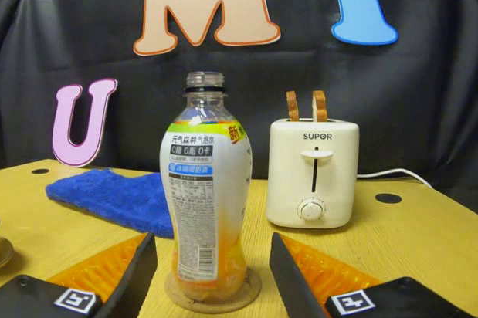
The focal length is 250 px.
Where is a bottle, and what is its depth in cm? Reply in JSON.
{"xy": [206, 153], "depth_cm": 14.2}
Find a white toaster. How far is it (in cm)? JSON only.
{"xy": [313, 167], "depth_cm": 30.5}
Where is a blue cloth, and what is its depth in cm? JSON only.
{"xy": [120, 198], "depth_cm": 38.8}
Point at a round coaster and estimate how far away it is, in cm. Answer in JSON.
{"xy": [247, 292], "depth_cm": 18.9}
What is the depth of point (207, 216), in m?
0.15
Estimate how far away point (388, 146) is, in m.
0.57
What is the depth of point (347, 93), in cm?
58.7
